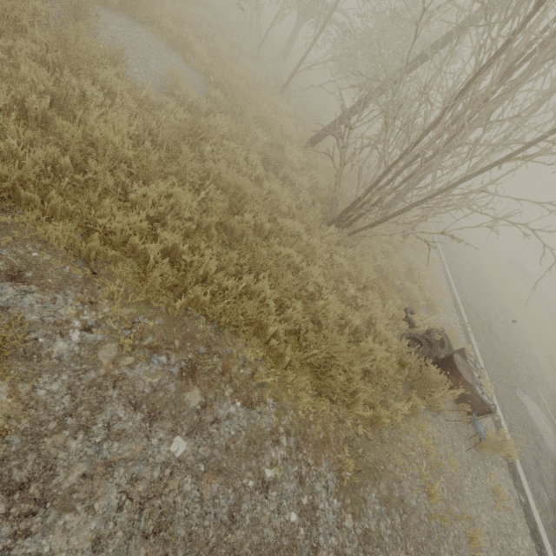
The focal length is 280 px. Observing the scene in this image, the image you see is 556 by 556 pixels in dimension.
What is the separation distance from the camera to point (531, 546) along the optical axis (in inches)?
187

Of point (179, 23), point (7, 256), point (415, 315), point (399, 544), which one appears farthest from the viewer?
point (179, 23)

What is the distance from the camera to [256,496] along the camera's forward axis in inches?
109

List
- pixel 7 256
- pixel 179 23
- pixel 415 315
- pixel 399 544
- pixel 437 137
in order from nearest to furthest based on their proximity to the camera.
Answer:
pixel 7 256 < pixel 399 544 < pixel 437 137 < pixel 415 315 < pixel 179 23

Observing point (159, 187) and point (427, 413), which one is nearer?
point (159, 187)

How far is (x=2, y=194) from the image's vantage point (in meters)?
2.65

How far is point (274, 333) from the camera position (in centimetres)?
390

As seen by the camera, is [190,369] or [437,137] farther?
[437,137]

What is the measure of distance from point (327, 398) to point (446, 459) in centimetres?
271

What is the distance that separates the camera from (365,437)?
4.07 metres

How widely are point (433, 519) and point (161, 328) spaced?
4.44m

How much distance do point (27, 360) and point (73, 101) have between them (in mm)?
3660

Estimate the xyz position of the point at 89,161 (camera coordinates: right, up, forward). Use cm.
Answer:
(-223, 138, 329)

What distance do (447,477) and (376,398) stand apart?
5.88 feet

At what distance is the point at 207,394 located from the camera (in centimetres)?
303

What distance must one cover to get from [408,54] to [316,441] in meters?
6.16

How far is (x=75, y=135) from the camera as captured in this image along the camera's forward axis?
3.22 m

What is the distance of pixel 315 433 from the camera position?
362cm

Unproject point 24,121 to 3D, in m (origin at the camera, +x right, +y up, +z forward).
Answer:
(-3.04, 1.88, 3.34)

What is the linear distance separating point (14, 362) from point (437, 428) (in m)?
6.11

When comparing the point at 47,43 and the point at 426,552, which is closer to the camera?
the point at 426,552

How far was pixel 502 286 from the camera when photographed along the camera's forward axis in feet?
67.2

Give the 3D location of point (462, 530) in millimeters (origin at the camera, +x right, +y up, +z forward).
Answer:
(2661, -3638, 4008)
